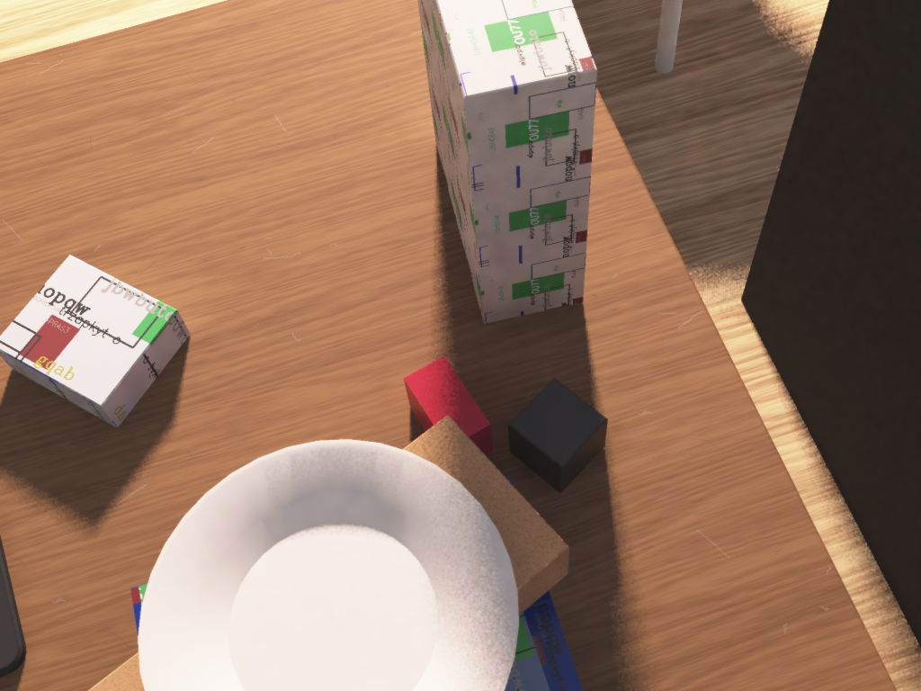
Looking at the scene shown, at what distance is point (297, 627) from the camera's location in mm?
527

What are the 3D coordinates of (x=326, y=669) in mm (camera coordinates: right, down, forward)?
(-60, 146, 517)

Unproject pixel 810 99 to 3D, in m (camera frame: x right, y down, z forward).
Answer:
(0.359, -0.252, 1.180)

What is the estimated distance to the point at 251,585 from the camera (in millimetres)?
538

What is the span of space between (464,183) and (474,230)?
26 mm

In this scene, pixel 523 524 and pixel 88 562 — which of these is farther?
pixel 88 562

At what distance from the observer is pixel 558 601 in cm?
61.8

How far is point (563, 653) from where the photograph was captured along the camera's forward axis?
1.870 ft

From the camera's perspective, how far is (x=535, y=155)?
0.569m

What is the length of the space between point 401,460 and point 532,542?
7.3 centimetres

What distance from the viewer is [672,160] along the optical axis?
1681 mm

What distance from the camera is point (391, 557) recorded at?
0.540 metres

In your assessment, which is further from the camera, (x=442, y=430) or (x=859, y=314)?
(x=859, y=314)

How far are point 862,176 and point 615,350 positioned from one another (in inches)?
21.80

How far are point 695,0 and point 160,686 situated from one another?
1580 millimetres

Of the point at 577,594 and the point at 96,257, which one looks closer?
the point at 577,594

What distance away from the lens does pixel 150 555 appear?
64.4 centimetres
